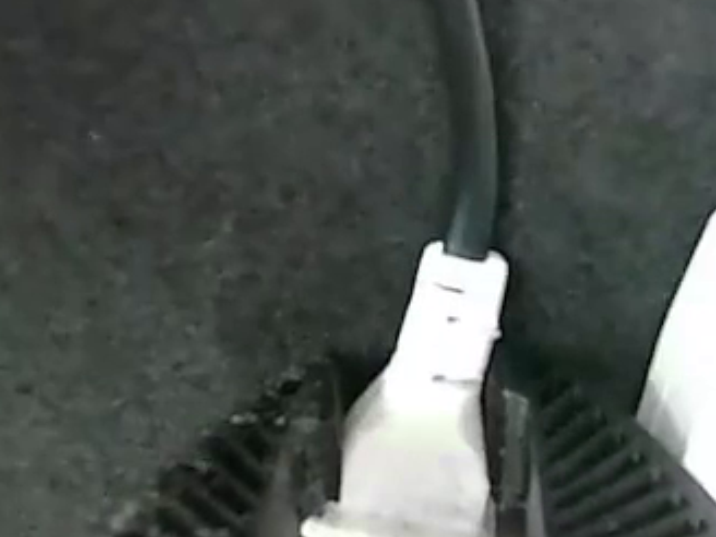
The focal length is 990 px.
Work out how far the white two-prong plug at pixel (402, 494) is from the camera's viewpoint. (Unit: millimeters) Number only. 116
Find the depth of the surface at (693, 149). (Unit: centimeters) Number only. 9.7
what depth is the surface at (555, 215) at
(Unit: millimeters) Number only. 103
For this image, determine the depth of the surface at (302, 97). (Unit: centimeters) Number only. 9.9
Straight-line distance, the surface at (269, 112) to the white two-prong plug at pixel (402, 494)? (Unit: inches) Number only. 1.9
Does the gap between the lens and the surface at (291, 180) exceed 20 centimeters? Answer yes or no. No
